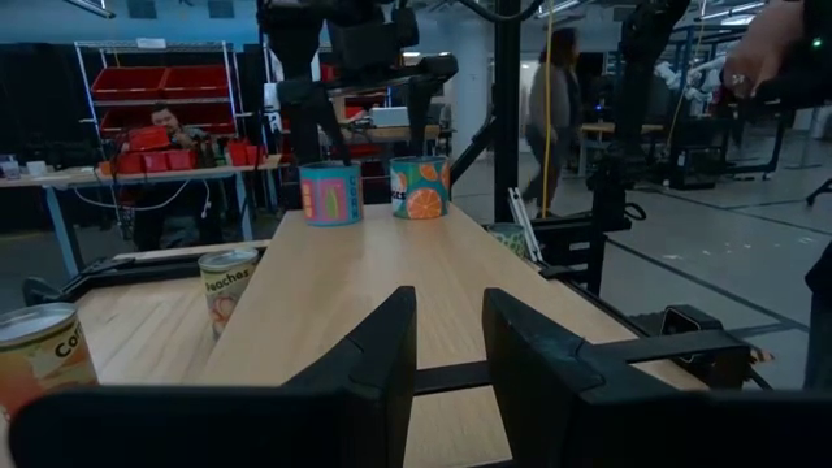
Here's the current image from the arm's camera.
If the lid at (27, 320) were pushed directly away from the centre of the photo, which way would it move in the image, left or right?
left
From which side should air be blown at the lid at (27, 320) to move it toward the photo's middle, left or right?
left
